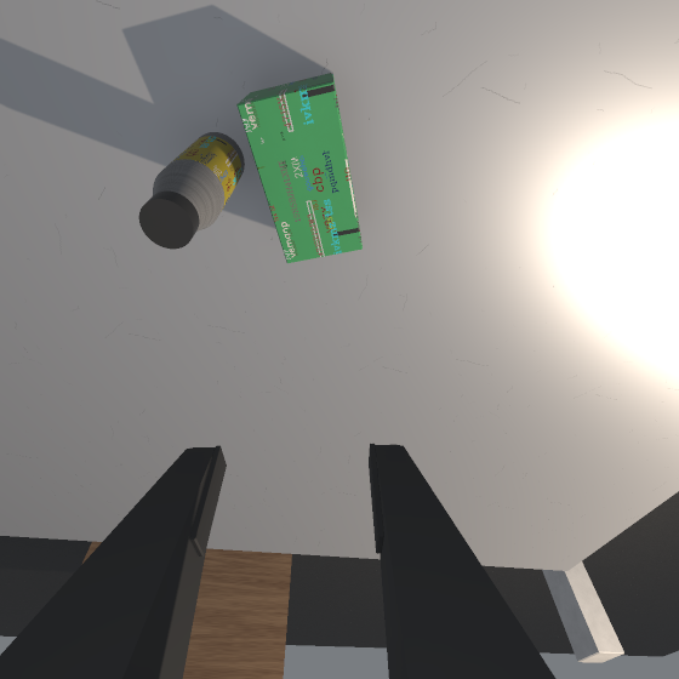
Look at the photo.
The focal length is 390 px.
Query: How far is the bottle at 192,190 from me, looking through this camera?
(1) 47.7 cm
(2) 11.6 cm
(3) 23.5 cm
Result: 3
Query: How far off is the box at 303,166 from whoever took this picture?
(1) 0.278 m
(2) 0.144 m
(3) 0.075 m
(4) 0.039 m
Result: 1
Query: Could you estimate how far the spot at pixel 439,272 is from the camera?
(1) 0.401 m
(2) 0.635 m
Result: 1
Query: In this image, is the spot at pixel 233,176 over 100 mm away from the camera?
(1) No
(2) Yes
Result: 2
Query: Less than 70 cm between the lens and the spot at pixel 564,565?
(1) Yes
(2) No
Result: 2
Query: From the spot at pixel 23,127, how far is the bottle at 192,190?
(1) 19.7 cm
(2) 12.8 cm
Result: 1
